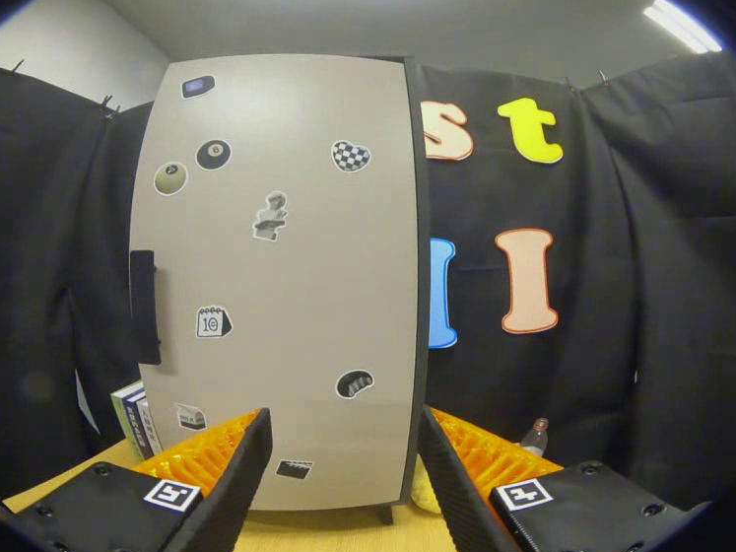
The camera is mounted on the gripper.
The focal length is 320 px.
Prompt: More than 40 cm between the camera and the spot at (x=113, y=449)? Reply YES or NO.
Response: YES.

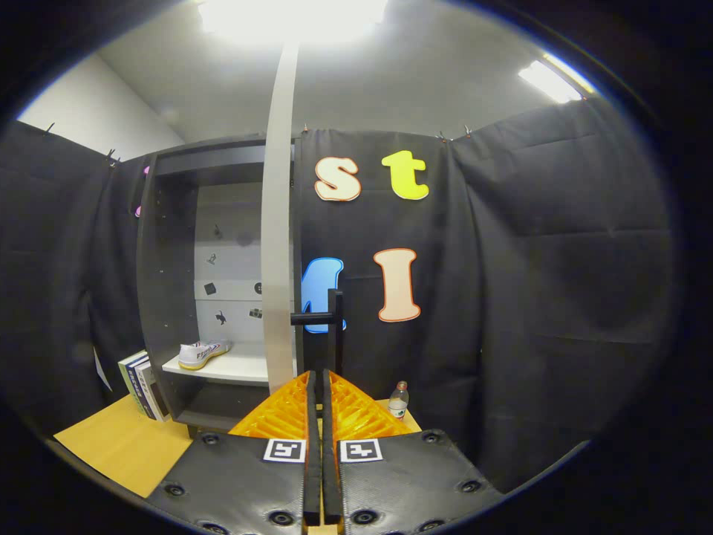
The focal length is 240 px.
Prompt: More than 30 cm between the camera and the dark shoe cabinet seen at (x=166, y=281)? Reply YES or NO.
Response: YES.

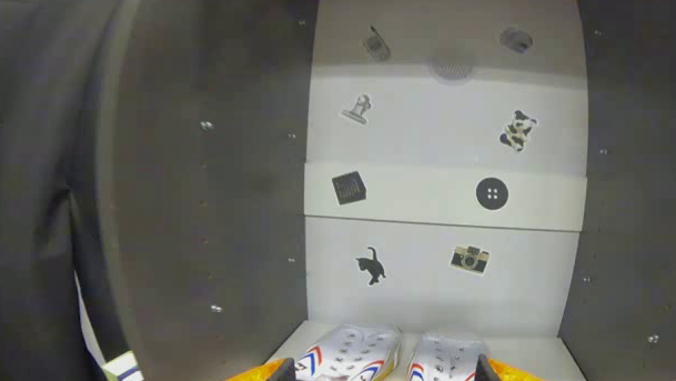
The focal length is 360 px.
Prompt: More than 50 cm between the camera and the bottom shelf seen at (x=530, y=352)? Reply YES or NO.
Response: NO.

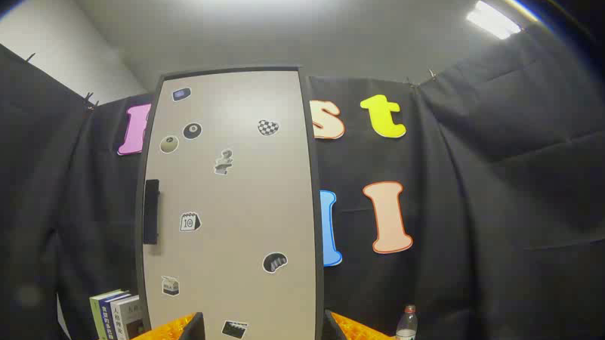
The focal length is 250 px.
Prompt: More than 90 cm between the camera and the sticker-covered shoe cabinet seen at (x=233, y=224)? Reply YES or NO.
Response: NO.

